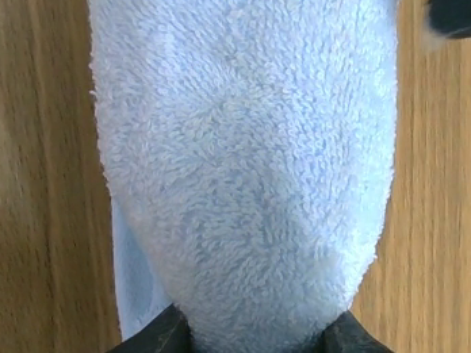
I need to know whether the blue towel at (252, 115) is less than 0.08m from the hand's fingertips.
yes
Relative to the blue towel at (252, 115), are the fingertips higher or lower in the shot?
lower
